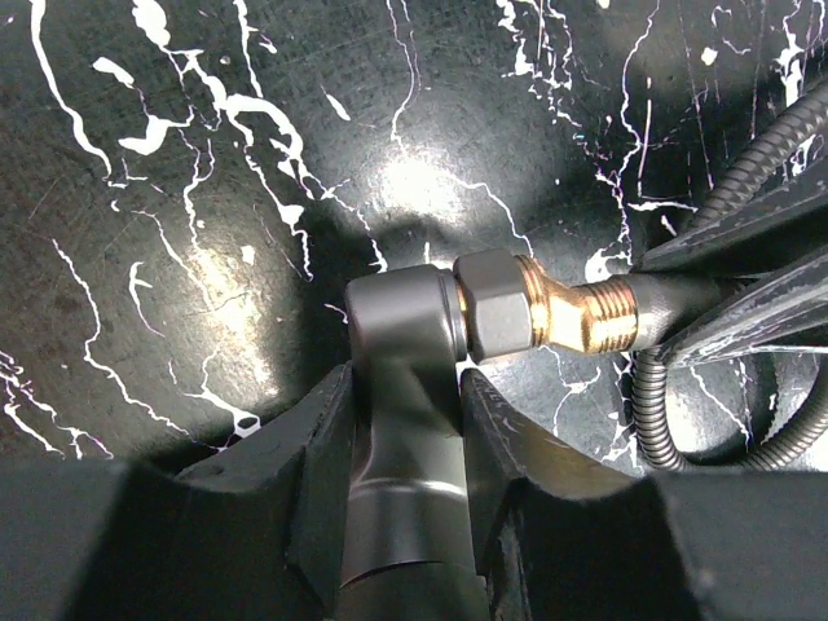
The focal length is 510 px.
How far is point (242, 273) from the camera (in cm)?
18.0
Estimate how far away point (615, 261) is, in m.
0.208
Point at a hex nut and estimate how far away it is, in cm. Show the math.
Pixel: (489, 277)
Opposite edges: (484, 251), (506, 354)
Size in the image = √((506 - 484)² + (354 - 251)²) = 105 px
Physical size ≈ 2.7 cm
Distance = focal length · physical size / size in the image = 510 · 2.7 / 105 = 13.1 cm
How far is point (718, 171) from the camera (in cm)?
20.6
